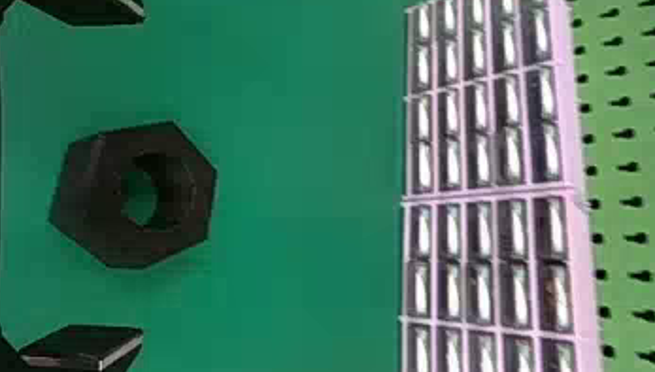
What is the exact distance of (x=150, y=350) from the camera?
0.304 meters

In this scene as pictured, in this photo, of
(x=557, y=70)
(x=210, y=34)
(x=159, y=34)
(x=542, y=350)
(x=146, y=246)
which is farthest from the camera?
(x=557, y=70)

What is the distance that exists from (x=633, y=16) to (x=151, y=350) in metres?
0.755

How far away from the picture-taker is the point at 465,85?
1.897 ft

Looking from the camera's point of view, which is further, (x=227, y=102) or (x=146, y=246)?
(x=227, y=102)

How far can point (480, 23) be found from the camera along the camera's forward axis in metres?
0.576

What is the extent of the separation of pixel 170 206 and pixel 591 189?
1.881ft

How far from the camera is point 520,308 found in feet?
1.535

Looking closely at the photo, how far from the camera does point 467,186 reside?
544mm

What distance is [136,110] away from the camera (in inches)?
12.17

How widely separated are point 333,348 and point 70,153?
13.17 inches

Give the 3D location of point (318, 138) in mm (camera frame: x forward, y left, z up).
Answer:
(471, 11, 55)

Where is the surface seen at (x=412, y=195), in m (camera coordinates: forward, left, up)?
(0.595, -0.125, -0.014)

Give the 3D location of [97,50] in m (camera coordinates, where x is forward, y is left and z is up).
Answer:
(0.290, 0.163, 0.097)

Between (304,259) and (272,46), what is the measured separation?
22.8cm

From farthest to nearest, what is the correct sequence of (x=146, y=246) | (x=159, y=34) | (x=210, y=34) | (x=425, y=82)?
(x=425, y=82) > (x=210, y=34) > (x=159, y=34) > (x=146, y=246)

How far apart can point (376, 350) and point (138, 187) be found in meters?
0.366

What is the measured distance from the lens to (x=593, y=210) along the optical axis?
0.572 m

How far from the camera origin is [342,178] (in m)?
0.501

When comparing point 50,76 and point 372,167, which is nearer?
point 50,76

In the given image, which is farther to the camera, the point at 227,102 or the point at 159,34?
the point at 227,102

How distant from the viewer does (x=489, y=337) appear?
0.488 metres

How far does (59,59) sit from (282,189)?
0.715 feet
